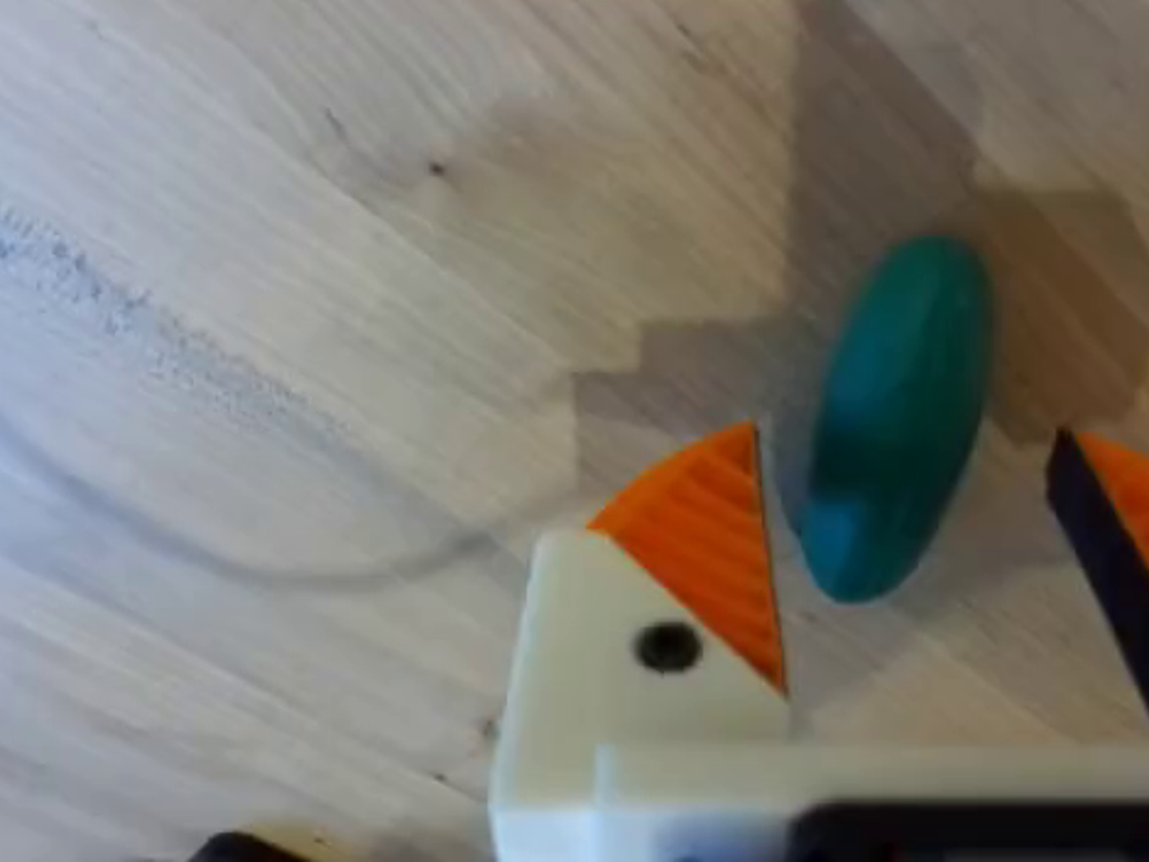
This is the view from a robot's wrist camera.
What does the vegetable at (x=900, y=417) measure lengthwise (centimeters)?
8.2
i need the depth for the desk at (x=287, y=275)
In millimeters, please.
187
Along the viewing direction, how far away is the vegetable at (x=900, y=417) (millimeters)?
170
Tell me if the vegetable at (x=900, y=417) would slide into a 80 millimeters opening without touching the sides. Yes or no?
Yes.
